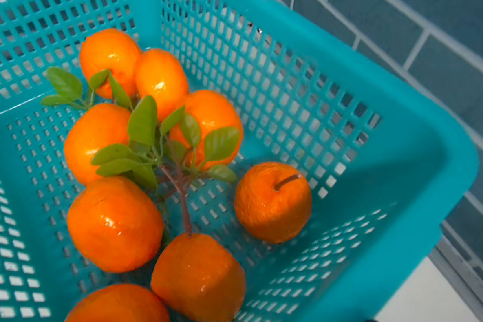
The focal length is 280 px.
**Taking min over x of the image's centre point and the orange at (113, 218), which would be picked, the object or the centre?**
The object.

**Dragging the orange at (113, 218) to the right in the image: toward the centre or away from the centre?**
Toward the centre.

